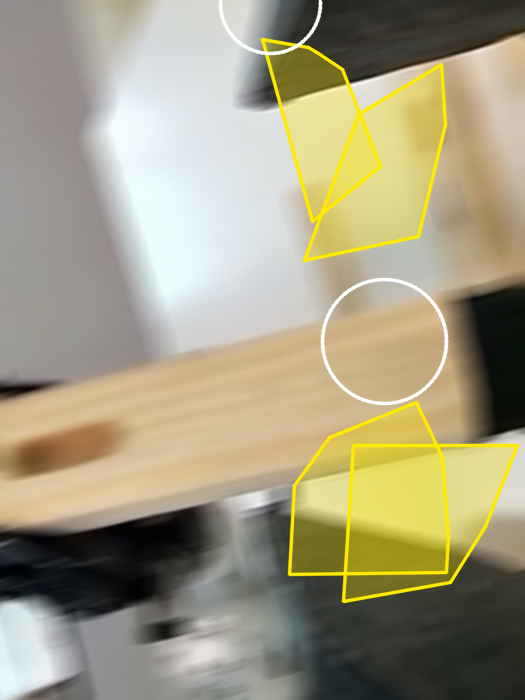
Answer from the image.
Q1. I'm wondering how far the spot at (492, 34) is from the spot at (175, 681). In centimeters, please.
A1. 34.6 cm

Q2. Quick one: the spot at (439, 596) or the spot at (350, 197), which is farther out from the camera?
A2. the spot at (350, 197)

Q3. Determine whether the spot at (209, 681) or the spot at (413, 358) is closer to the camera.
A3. the spot at (413, 358)

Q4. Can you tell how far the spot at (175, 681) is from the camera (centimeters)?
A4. 33.3 cm

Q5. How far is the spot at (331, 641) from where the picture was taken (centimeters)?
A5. 6.7 cm

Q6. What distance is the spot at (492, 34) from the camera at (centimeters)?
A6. 7.8 cm

